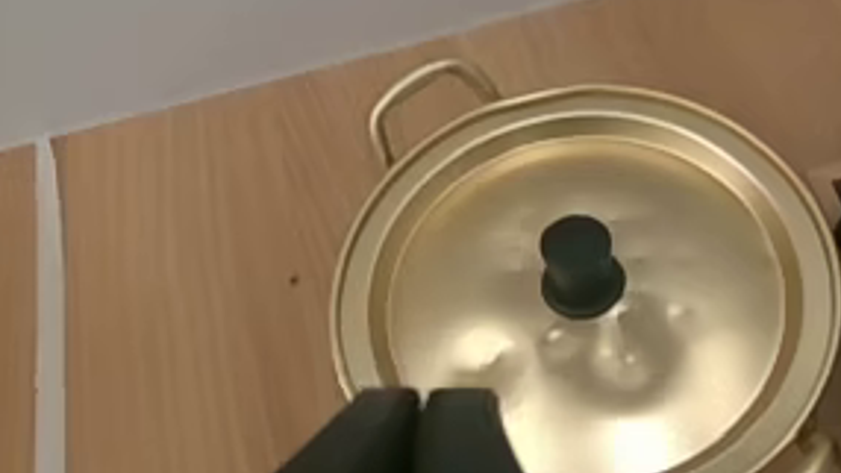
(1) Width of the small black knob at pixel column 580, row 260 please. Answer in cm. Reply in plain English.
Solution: About 2.5 centimeters across.
